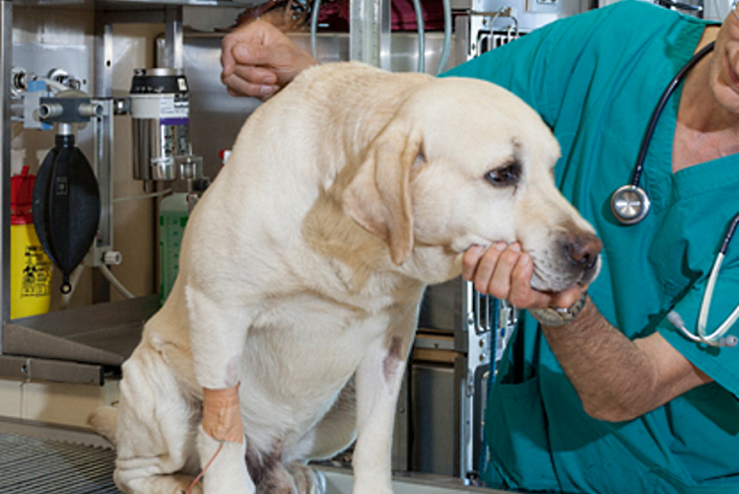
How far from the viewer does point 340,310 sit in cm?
102

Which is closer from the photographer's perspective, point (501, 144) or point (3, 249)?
point (501, 144)

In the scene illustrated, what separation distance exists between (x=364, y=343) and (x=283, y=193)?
0.23m

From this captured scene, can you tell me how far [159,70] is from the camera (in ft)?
6.48

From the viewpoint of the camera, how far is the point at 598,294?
1227 millimetres

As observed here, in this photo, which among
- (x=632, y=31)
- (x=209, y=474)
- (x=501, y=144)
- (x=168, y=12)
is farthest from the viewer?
(x=168, y=12)

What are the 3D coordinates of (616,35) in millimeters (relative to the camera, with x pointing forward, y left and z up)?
(1268, -325, 279)

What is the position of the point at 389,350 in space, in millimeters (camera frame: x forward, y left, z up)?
(1123, -24, -121)

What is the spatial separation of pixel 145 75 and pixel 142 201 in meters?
0.64

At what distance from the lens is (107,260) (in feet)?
6.97

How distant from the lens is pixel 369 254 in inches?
37.5

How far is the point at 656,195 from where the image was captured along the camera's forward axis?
118 centimetres

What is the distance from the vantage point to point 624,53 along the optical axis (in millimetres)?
1243

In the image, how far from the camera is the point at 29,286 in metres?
2.04

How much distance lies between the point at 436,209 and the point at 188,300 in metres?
0.30

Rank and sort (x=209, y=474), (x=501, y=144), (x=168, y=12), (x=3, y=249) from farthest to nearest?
1. (x=168, y=12)
2. (x=3, y=249)
3. (x=209, y=474)
4. (x=501, y=144)

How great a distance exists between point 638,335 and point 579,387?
0.14 metres

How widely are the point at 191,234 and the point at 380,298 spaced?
0.70 ft

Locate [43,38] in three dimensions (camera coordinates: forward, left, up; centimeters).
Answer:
(224, 76, 48)

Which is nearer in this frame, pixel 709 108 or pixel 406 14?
pixel 709 108

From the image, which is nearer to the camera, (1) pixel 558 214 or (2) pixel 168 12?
(1) pixel 558 214

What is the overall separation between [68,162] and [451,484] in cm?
116

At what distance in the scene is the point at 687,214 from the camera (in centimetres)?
113
